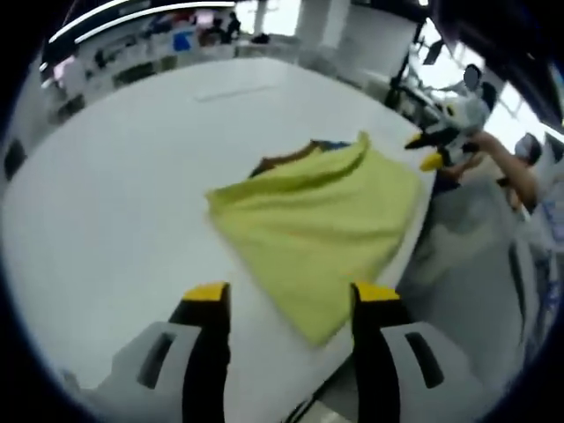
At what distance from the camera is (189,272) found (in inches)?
6.58

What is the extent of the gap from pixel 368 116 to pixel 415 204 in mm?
381

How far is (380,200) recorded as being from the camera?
0.936 feet

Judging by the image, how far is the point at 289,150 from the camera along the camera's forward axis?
1.053ft

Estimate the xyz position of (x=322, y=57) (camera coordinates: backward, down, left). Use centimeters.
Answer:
(-277.0, -293.1, -65.8)

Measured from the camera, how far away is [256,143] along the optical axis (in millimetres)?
317

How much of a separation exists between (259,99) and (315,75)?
0.548m

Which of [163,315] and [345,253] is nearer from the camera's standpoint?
[163,315]

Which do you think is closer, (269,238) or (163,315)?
(163,315)

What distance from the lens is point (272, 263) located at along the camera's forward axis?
18.9cm

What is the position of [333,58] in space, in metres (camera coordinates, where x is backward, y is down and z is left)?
(-2.969, -3.154, -0.955)

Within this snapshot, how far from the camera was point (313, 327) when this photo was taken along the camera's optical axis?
0.509 ft

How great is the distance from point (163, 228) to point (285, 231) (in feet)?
0.491

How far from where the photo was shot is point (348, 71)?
335.4 cm

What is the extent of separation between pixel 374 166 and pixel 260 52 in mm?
2496

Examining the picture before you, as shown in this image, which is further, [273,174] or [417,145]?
[417,145]

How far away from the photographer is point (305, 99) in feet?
1.657

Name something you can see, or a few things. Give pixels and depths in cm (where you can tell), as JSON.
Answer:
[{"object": "white table", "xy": [115, 203]}, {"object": "yellow-green garment", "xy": [317, 229], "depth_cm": 22.6}, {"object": "template", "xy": [291, 159], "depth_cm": 29.9}]
